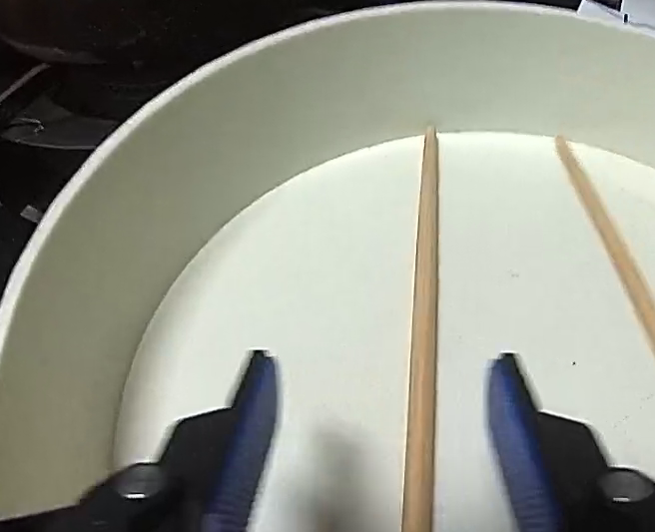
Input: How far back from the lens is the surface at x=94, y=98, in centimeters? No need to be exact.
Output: roughly 24 centimeters
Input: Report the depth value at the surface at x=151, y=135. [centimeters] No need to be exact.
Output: roughly 17 centimeters
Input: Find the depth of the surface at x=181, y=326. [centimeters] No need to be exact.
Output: roughly 19 centimeters
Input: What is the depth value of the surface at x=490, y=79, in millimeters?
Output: roughly 231 millimeters
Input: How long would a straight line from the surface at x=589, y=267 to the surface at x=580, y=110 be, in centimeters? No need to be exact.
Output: roughly 7 centimeters
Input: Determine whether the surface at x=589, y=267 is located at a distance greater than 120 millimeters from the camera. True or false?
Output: true
